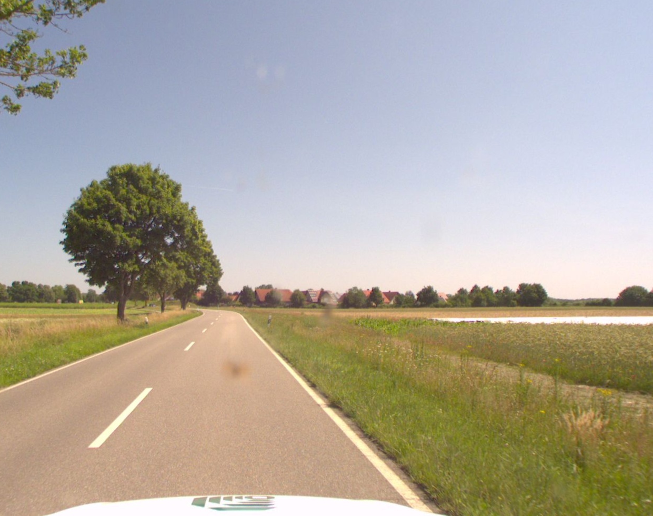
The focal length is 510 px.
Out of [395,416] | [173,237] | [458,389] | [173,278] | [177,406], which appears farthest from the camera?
[173,278]

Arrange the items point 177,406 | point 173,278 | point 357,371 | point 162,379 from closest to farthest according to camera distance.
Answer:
1. point 177,406
2. point 162,379
3. point 357,371
4. point 173,278

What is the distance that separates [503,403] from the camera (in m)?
7.08

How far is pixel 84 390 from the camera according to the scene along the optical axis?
28.0 ft

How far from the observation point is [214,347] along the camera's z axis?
1783cm

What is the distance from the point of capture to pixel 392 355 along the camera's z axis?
40.2 feet

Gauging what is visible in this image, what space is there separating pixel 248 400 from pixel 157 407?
1.48 metres

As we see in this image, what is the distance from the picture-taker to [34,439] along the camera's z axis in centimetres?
527

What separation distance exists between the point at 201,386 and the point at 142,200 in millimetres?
25639

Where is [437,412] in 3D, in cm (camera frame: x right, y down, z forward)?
(137, 199, 691)

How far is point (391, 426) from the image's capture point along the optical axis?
5.78m

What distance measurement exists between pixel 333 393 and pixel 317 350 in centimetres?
746

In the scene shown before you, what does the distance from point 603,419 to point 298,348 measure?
9971 millimetres

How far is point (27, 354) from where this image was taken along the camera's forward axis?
494 inches

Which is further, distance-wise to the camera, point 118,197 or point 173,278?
point 173,278

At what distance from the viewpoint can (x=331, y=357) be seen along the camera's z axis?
1337cm

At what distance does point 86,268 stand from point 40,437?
111 ft

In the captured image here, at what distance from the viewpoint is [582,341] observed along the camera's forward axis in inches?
589

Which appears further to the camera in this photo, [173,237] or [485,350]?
[173,237]

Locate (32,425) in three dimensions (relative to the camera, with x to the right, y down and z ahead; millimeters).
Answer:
(-3801, 2132, 5864)

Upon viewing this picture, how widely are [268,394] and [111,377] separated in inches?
160

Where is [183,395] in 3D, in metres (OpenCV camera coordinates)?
(-2.45, 2.29, 8.23)
